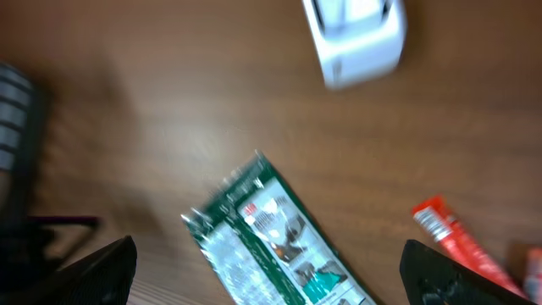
| viewer distance to point (21, 211) | 17.4 in |
| point (80, 271) camera range | 2.7 in |
| point (538, 194) depth estimate | 10.5 in |
